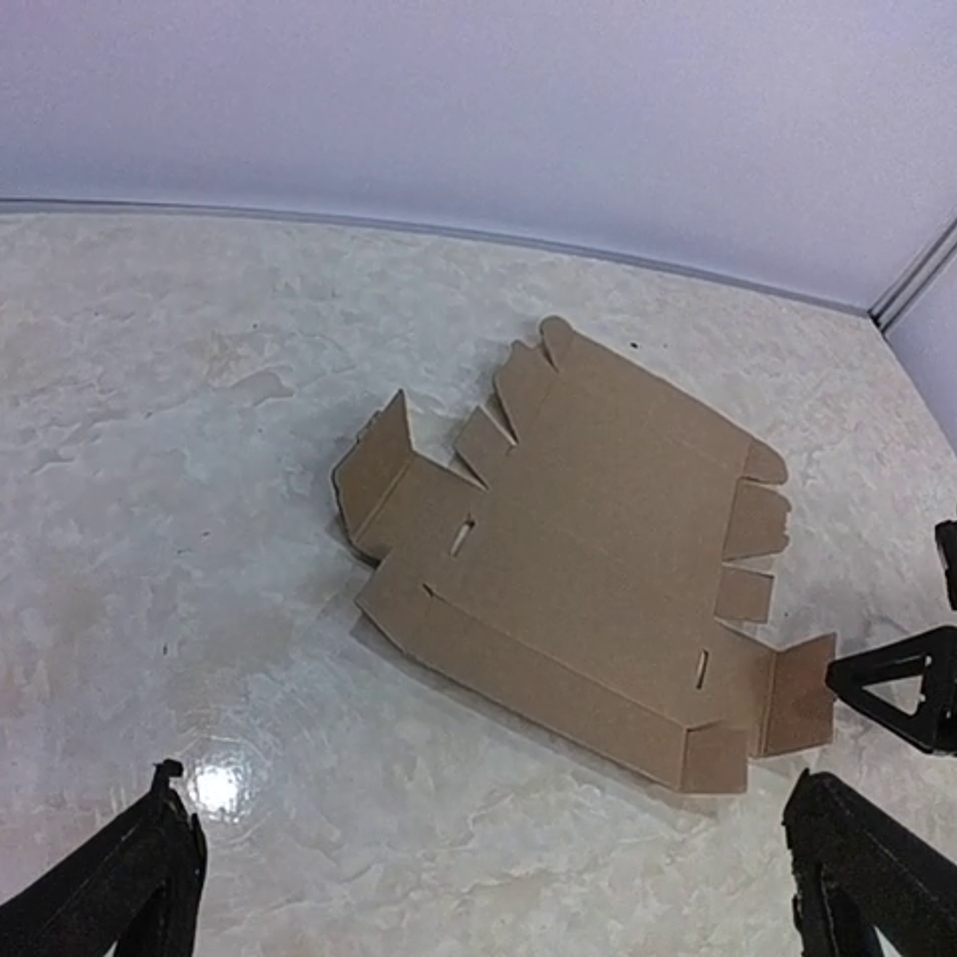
Which way should I jog the tool to line it up with the box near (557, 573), left or right? -> right
how far do the fingers have to go forward to get to the box
(in metres) -> 0.306
